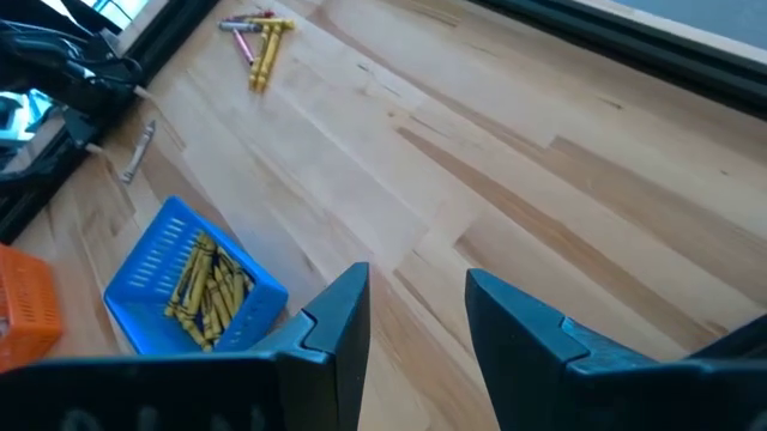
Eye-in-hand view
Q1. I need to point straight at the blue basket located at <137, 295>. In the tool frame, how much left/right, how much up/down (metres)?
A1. left: 0.252 m, then down: 0.144 m

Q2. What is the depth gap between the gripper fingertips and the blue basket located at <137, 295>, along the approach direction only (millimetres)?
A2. approximately 220 mm

